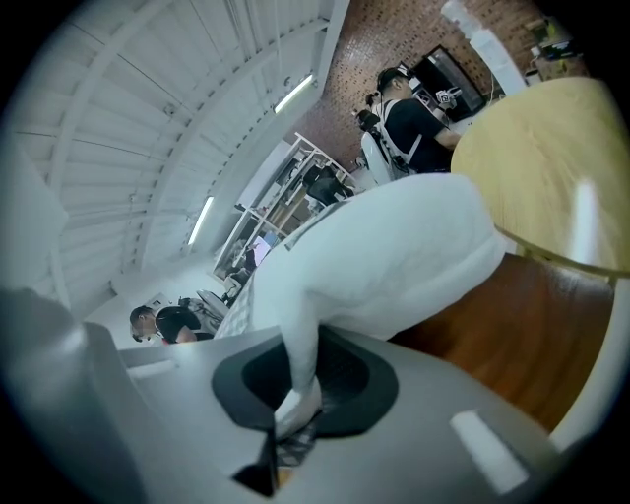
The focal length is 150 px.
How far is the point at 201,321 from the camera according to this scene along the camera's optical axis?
2.793 ft

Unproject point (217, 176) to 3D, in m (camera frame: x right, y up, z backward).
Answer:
(-2.185, 1.659, -2.761)

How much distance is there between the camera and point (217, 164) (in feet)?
8.17

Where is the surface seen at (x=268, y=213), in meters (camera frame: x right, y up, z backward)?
(-0.984, 0.797, -3.005)

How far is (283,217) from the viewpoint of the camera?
303.5 centimetres

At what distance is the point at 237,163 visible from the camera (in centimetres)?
288.8

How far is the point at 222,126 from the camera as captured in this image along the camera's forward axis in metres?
1.86

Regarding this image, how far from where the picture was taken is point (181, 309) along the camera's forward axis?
0.82m

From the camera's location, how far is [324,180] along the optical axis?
75.84 inches

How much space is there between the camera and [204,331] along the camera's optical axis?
829 mm

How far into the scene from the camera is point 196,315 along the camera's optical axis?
854mm
